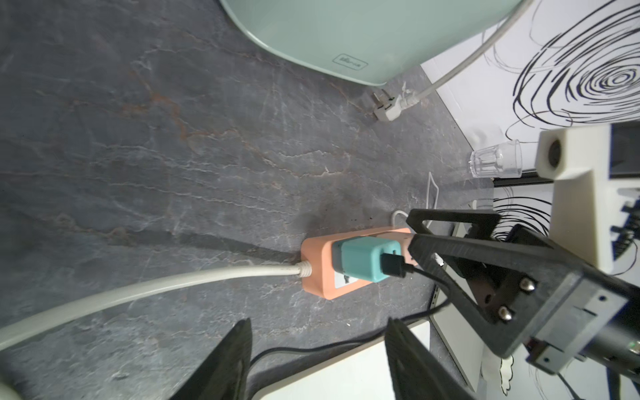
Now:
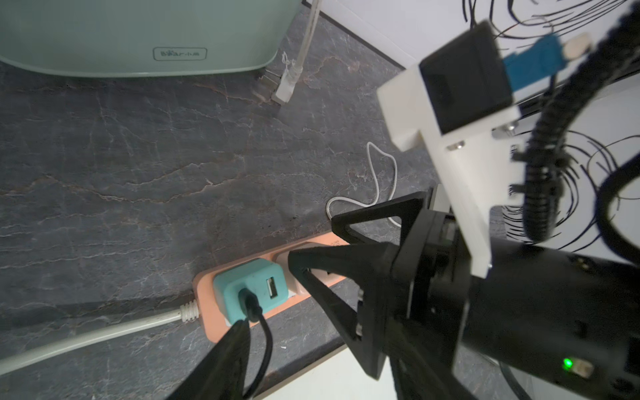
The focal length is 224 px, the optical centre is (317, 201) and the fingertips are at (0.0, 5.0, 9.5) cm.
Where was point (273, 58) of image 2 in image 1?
[387, 81]
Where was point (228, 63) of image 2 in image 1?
[366, 77]
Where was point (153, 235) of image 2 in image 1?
[288, 202]
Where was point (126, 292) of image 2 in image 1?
[265, 244]
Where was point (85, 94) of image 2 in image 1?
[266, 67]
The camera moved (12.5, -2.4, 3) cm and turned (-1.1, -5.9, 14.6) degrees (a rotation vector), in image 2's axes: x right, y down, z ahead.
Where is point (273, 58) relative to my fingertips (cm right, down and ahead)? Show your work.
Match in image 1: (387, 81)
Lens distortion: small
Corrected for the turn = (387, 81) rotated by (1.1, 5.9, -14.6) degrees = (379, 54)
Disparity in x = 379 − 273 = 106 px
Pixels from centre = 379 − 317 = 62 px
Depth = (focal length × move right − pixels from centre × move ahead) / disparity = (224 × 12.5 − 62 × 3) / 106 = (2800 − 186) / 106 = 2614 / 106 = 24.7 cm
Right of the camera ≈ -4.9 cm
Down from the camera ≈ -14.9 cm
Offset = (right, down, depth) − fingertips = (-4.9, -14.9, 24.7) − (0.0, 5.0, 9.5) = (-4.9, -19.9, 15.2) cm
Between the fingers? no
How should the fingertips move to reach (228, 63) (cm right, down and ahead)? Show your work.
Match in image 1: (366, 77)
Lens distortion: small
Corrected for the turn = (366, 77) rotated by (1.1, 5.9, -14.6) degrees = (356, 57)
Disparity in x = 356 − 228 = 128 px
Pixels from centre = 356 − 317 = 39 px
Depth = (focal length × move right − pixels from centre × move ahead) / disparity = (224 × 12.5 − 39 × 3) / 128 = (2800 − 117) / 128 = 2683 / 128 = 21.0 cm
Right of the camera ≈ -8.3 cm
Down from the camera ≈ -12.2 cm
Offset = (right, down, depth) − fingertips = (-8.3, -12.2, 21.0) − (0.0, 5.0, 9.5) = (-8.3, -17.2, 11.5) cm
Between the fingers? no
